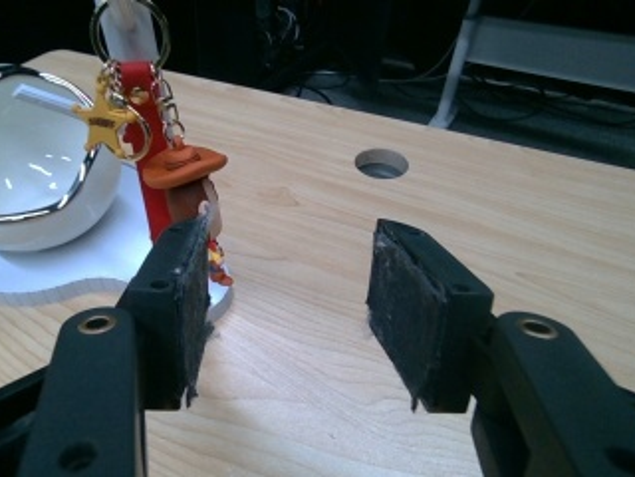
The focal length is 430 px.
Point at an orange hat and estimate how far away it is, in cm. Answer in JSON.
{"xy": [183, 163], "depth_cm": 18.4}
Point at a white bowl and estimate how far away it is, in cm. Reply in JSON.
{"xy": [18, 187], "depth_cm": 34.8}
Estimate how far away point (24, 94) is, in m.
0.18
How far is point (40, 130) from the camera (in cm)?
34.6
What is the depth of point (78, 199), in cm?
29.1
